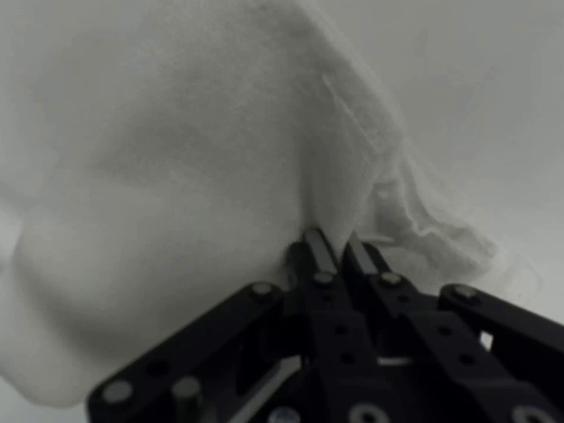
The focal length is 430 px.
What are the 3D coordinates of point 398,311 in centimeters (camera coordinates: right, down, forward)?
(3.1, 2.7, 11.7)

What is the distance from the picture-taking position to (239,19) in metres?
0.145

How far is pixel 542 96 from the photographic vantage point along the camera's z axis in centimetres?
17.6

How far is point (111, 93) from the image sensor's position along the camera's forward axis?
146mm

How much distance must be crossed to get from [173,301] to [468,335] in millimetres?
113

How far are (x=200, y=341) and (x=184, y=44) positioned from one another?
10.0 cm

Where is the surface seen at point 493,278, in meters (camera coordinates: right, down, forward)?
(0.094, 0.030, 0.200)

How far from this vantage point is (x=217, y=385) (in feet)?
0.308

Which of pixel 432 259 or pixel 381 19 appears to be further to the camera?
pixel 432 259

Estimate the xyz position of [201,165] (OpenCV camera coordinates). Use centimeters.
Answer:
(-3.0, -1.7, 15.8)

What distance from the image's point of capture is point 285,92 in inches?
6.10

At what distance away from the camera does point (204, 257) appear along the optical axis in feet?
0.550

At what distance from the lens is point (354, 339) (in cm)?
9.6

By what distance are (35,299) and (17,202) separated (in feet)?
0.130

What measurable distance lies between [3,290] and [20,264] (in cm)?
1.5

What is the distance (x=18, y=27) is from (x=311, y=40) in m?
0.097

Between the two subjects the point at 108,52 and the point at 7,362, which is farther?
the point at 7,362

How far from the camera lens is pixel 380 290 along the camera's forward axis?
128 millimetres

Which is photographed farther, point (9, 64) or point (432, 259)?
point (432, 259)

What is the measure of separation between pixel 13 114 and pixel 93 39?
0.039m

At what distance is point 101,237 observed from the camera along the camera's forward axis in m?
0.160
